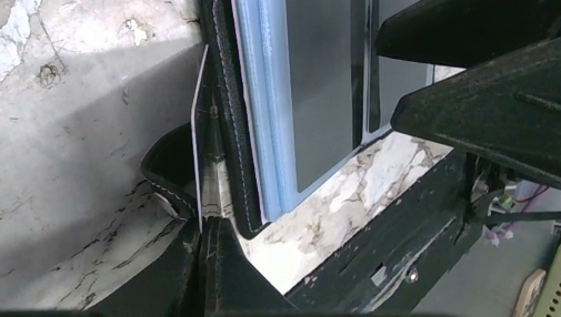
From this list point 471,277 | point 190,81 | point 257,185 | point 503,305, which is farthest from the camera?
point 503,305

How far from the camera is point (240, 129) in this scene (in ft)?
0.565

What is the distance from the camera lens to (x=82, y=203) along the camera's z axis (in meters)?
0.142

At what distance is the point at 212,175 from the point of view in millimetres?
175

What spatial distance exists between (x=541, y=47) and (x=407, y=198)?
7.49 inches

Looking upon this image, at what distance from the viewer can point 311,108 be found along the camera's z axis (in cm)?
19.6

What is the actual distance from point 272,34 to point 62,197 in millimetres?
89

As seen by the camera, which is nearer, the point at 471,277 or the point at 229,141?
the point at 229,141

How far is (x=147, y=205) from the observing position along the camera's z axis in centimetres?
16.2

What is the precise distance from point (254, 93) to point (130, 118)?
0.149 feet

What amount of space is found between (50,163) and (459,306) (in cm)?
46.4

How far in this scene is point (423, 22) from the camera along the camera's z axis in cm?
19.2

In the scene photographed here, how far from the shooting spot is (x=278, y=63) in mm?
175

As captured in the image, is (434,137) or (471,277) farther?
(471,277)

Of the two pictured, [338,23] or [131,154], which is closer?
[131,154]

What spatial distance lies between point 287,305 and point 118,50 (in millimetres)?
94

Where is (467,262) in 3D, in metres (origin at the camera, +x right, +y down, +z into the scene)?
(0.173, 0.097, 0.467)

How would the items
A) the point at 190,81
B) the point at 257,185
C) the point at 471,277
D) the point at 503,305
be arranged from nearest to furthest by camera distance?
the point at 190,81 < the point at 257,185 < the point at 471,277 < the point at 503,305

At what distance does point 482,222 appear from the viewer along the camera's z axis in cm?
45.3

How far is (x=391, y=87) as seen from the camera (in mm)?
241

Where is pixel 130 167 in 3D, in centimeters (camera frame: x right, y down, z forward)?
(-4.9, 0.3, 15.3)

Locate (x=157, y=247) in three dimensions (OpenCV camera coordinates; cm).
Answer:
(-4.5, 3.3, 17.2)
